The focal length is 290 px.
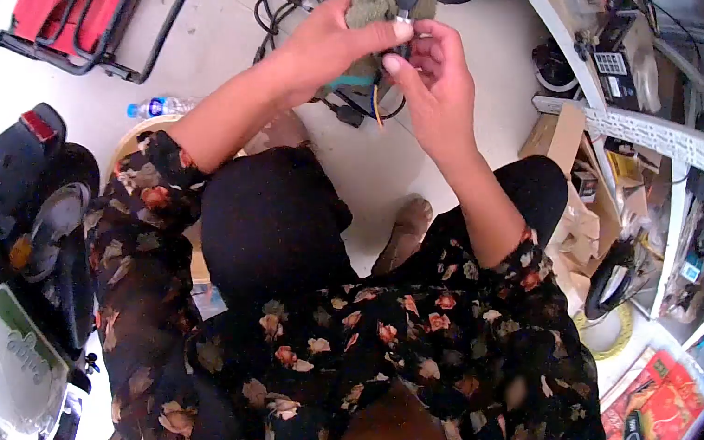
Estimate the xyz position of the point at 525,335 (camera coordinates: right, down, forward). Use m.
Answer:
(0.165, 0.112, 0.219)

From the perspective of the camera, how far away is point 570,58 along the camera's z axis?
0.414m

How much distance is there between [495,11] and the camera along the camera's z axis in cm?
57.9

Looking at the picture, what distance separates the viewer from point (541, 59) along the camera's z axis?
1.905 ft

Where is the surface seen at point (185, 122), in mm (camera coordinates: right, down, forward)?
(-138, -80, 199)

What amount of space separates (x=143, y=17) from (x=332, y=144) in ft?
1.927

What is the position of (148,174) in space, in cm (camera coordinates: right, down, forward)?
(-17.4, -3.6, 19.8)

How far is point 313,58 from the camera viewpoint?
19.1cm

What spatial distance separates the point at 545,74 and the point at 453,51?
0.671m

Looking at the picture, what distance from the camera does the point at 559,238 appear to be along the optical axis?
94.6cm

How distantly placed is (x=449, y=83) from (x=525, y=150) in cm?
66.8

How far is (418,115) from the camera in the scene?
0.770 feet

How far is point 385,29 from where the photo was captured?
0.614ft

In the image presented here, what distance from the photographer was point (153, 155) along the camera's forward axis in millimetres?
195

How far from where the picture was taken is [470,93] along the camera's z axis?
22.0cm
